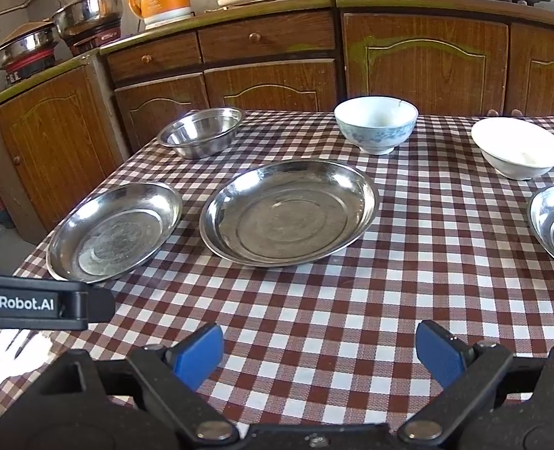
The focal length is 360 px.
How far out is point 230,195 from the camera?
481mm

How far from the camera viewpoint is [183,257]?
1.402 ft

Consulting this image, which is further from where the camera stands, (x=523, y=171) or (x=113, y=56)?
(x=113, y=56)

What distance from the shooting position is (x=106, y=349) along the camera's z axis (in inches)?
12.90

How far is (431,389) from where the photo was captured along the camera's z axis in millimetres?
235

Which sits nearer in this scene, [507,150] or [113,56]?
[507,150]

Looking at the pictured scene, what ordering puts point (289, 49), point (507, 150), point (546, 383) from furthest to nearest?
point (289, 49) → point (507, 150) → point (546, 383)

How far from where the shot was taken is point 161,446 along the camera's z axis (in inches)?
1.96

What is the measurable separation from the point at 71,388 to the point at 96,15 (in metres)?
1.44

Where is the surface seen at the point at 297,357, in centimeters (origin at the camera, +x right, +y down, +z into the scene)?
(1.6, 11.3, 28.9)

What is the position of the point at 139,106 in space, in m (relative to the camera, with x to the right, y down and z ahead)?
(-0.459, -0.389, 1.071)

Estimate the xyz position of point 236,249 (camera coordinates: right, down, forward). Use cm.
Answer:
(-4.8, 2.8, 41.4)

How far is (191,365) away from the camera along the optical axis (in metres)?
0.10

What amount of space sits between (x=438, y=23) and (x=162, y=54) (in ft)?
2.47

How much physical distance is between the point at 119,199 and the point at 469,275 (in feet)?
1.64

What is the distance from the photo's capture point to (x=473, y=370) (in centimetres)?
6.9

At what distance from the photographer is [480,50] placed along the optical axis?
2.016 ft

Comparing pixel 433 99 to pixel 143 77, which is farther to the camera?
pixel 143 77

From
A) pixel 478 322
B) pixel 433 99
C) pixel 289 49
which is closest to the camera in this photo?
pixel 478 322

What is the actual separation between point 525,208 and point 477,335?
0.23 m

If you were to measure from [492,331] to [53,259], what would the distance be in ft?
1.75

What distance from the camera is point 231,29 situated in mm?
824

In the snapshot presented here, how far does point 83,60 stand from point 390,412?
4.104 feet
